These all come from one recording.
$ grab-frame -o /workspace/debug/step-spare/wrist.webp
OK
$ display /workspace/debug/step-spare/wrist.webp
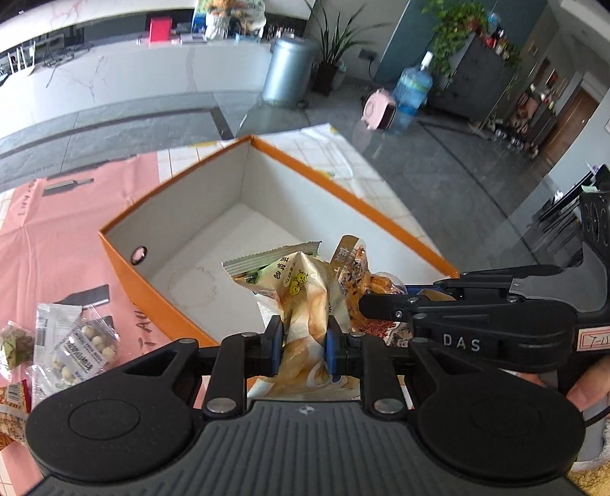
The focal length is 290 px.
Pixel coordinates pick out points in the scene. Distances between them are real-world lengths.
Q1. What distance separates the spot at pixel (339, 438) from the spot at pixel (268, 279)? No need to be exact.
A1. 94mm or so.

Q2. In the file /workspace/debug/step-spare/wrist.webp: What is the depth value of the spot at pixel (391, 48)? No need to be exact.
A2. Estimated at 1776mm.

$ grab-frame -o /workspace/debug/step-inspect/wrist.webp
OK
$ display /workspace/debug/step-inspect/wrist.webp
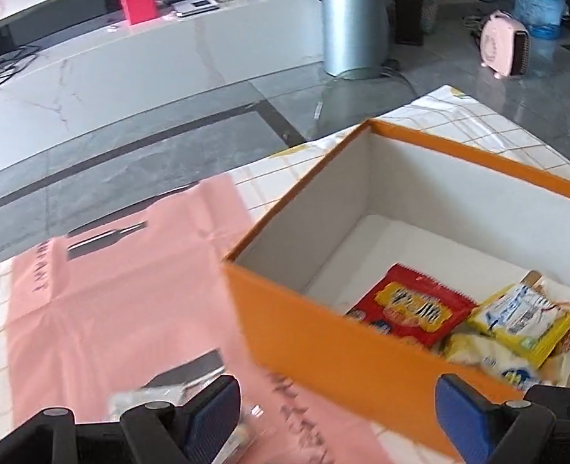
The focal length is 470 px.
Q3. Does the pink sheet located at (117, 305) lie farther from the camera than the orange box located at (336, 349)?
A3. yep

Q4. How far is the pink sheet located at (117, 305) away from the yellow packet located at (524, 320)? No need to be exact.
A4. My estimate is 363mm.

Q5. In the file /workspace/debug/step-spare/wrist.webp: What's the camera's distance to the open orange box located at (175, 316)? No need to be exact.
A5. About 174mm from the camera.

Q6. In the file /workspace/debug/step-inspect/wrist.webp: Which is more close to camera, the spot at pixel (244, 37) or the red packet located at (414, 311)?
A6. The red packet located at (414, 311) is nearer.

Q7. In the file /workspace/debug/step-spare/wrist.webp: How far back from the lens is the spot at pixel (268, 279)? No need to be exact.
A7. Close to 137mm.

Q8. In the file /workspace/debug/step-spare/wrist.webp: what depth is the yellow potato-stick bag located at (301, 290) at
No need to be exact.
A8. Its depth is about 141mm.

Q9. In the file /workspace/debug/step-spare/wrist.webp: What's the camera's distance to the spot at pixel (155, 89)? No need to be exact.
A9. Roughly 1179mm.

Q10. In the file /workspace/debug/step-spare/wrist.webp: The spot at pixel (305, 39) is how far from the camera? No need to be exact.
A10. Its depth is about 1232mm.

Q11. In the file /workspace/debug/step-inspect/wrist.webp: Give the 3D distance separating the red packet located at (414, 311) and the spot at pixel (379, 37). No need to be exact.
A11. They're about 1467mm apart.

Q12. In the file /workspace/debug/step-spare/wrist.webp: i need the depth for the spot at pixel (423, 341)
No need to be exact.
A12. It's 95mm away.

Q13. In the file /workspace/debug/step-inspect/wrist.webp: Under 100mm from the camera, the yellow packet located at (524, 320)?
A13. nope

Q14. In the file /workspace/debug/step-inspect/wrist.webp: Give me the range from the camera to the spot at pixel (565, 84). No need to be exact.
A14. I'd estimate 1583mm.

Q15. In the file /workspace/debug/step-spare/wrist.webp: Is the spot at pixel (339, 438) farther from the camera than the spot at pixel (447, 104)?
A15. nope

